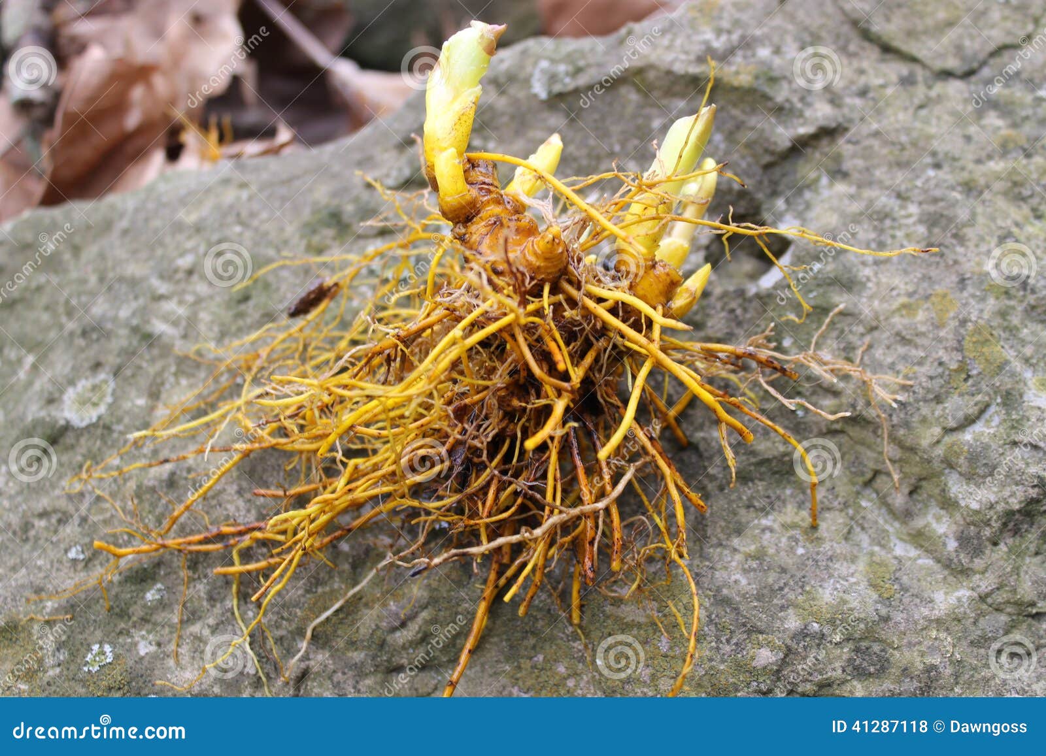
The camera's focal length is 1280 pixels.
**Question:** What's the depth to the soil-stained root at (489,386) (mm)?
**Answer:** Around 237 mm.

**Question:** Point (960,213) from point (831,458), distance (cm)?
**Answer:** Around 6.0 cm.

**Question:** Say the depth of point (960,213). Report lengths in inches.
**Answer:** Around 10.4 in.

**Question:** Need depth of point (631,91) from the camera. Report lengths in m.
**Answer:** Around 0.292 m.

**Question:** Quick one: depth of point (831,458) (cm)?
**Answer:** Around 25.1 cm.

